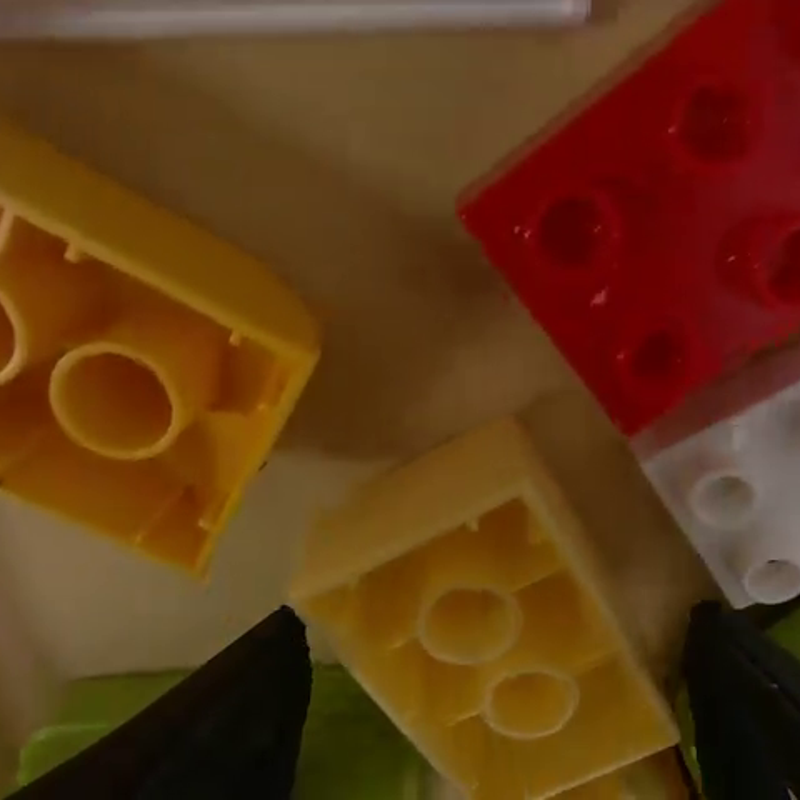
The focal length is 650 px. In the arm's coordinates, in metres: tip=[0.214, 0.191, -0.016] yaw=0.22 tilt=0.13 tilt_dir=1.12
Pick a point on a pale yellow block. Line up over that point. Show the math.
Pale yellow block: at (522, 659)
Going straight down, the gripper lands at: (499, 642)
Gap right in the image ≈ 0.003 m
Gap up in the image ≈ 0.002 m
Image right, in the arm's axes = (cos(yaw), sin(yaw)) = (cos(0.22), sin(0.22)) = (0.976, 0.218)
Image up, in the arm's axes = (-sin(yaw), cos(yaw)) = (-0.218, 0.976)
Move = gap right · image right + gap up · image up = 0.003 · (0.976, 0.218) + 0.002 · (-0.218, 0.976) = (0.002, 0.003) m
Target = tip + move = (0.214, 0.191) + (0.002, 0.003) = (0.216, 0.194) m
Length of the move = √(0.002² + 0.003²) = 0.004 m
Lined up already (within 0.02 m)? 0.004 < 0.02, so yes
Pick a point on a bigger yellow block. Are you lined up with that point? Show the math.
Bigger yellow block: at (117, 360)
Going straight down, the gripper lands at: (499, 642)
Gap right in the image ≈ -0.043 m
Gap up in the image ≈ 0.046 m
Image right, in the arm's axes = (cos(yaw), sin(yaw)) = (cos(0.22), sin(0.22)) = (0.976, 0.218)
Image up, in the arm's axes = (-sin(yaw), cos(yaw)) = (-0.218, 0.976)
Move = gap right · image right + gap up · image up = -0.043 · (0.976, 0.218) + 0.046 · (-0.218, 0.976) = (-0.052, 0.036) m
Target = tip + move = (0.214, 0.191) + (-0.052, 0.036) = (0.162, 0.227) m
Length of the move = √((-0.052)² + 0.036²) = 0.063 m
Lined up (within 0.02 m)? 0.063 ≥ 0.02, so no
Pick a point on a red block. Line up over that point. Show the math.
Red block: at (682, 219)
Going straight down, the gripper lands at: (499, 642)
Gap right in the image ≈ 0.020 m
Gap up in the image ≈ 0.059 m
Image right, in the arm's axes = (cos(yaw), sin(yaw)) = (cos(0.22), sin(0.22)) = (0.976, 0.218)
Image up, in the arm's axes = (-sin(yaw), cos(yaw)) = (-0.218, 0.976)
Move = gap right · image right + gap up · image up = 0.020 · (0.976, 0.218) + 0.059 · (-0.218, 0.976) = (0.007, 0.062) m
Target = tip + move = (0.214, 0.191) + (0.007, 0.062) = (0.221, 0.253) m
Length of the move = √(0.007² + 0.062²) = 0.062 m
Lined up already (within 0.02 m)? 0.062 ≥ 0.02, so no
